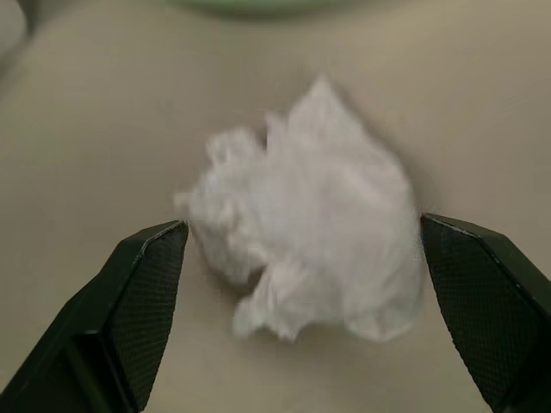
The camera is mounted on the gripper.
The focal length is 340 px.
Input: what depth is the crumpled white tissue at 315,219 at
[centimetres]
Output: 9.9 cm
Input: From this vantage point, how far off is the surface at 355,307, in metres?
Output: 0.093 m
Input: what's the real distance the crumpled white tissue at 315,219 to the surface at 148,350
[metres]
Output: 0.054 m
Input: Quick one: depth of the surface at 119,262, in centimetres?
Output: 6.9 cm
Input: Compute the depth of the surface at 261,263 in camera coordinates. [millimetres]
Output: 101 mm
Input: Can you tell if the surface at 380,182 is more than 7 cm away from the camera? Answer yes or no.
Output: Yes
